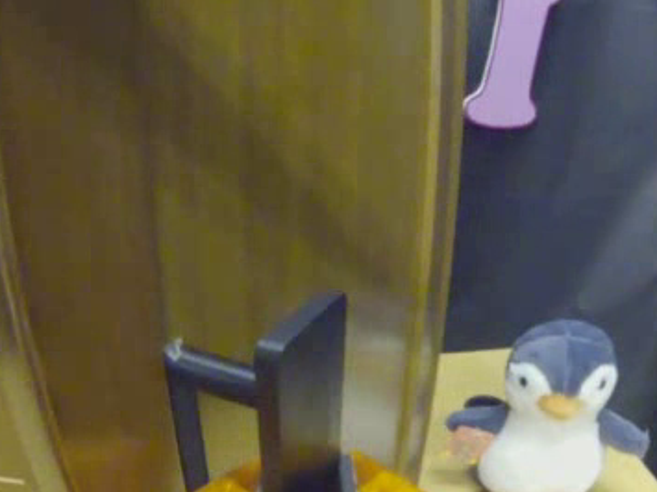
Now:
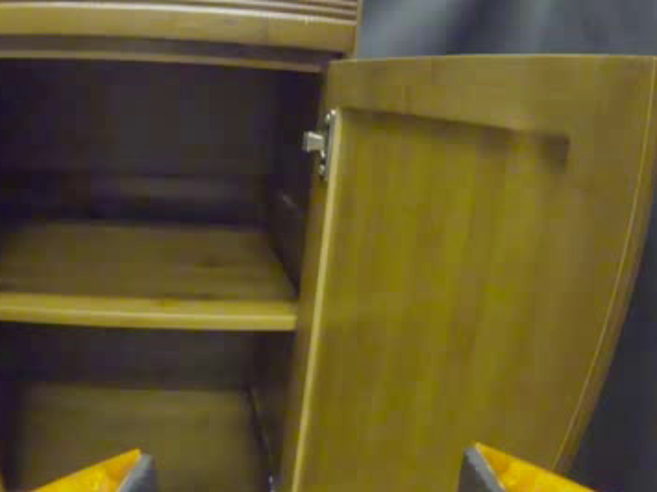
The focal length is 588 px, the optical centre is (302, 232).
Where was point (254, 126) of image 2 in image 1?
hidden
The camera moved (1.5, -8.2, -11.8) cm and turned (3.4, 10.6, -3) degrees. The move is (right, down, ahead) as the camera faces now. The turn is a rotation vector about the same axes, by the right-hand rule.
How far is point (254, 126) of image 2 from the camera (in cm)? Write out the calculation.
Match in image 1: hidden, so can't triangulate
Estimated depth ≈ 78.1 cm
